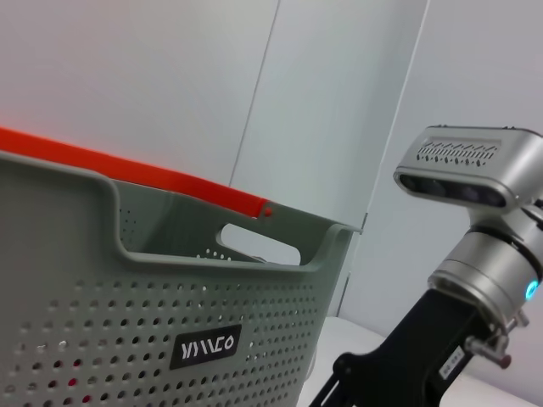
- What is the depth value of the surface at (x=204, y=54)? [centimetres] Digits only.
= 59.4
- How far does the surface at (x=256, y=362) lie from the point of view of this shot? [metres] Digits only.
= 0.370
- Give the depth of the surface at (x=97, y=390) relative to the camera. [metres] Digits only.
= 0.268
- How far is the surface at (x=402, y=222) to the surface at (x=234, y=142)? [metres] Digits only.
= 0.409
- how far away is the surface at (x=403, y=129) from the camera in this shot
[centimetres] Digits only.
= 94.6
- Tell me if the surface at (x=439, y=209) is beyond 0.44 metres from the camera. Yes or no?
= yes
